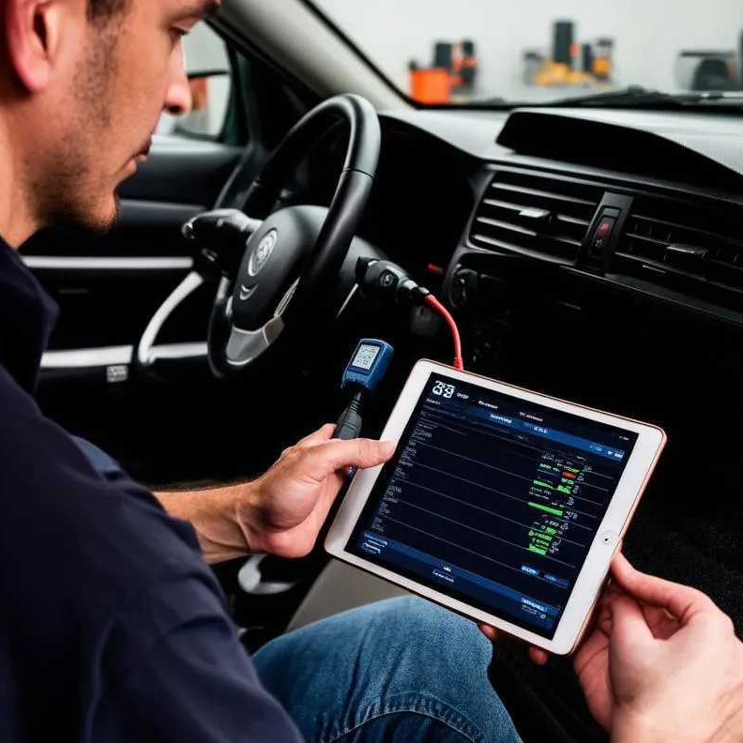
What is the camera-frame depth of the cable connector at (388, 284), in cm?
138.4
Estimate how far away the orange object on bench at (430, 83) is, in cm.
620.7
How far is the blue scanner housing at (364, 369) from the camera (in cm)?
121.8
